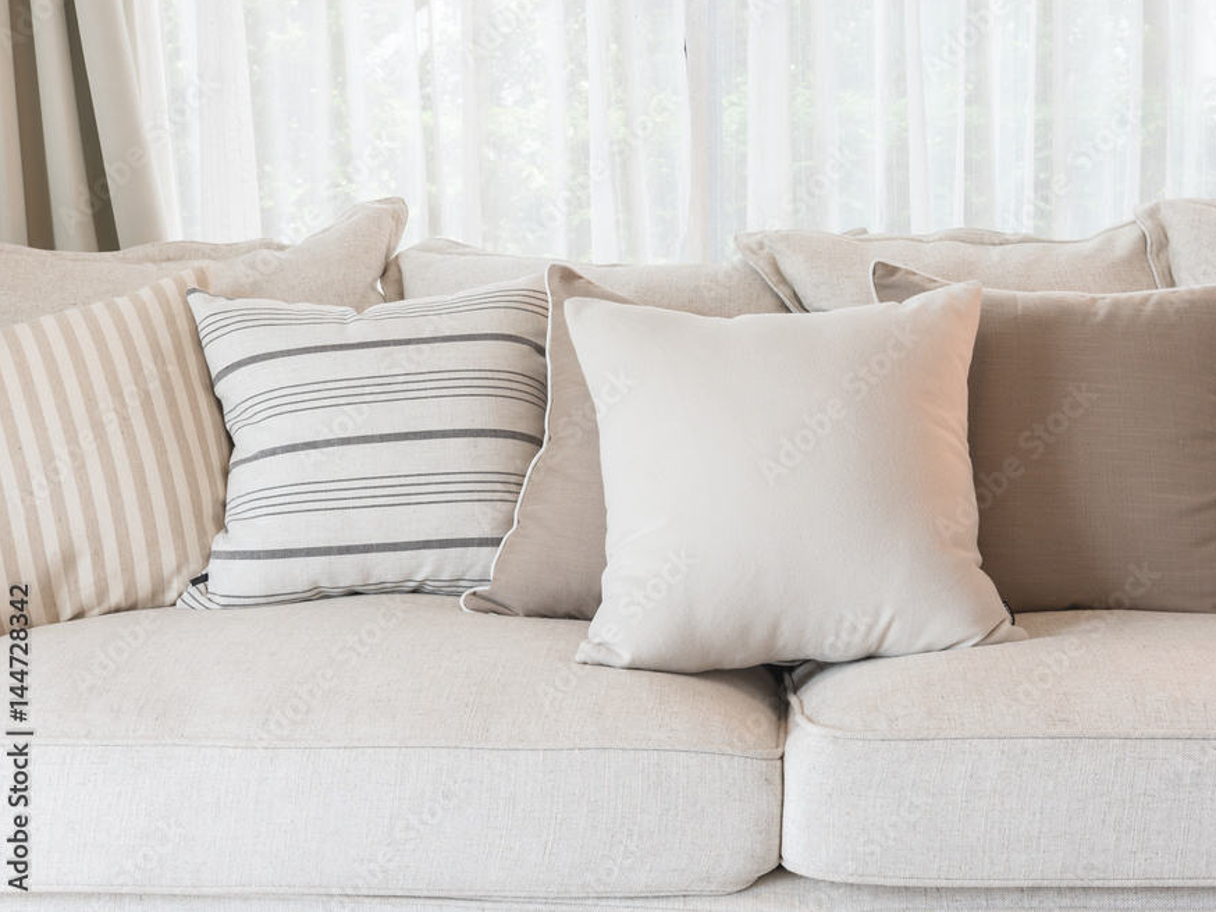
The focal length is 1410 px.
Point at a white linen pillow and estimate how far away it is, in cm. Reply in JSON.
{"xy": [785, 483], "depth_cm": 153.1}
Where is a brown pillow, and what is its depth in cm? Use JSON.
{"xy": [1109, 446], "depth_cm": 173.0}
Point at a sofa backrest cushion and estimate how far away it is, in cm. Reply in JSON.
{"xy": [949, 259], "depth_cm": 200.0}
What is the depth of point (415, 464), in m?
1.78
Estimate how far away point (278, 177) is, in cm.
270.7
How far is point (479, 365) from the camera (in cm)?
182.9
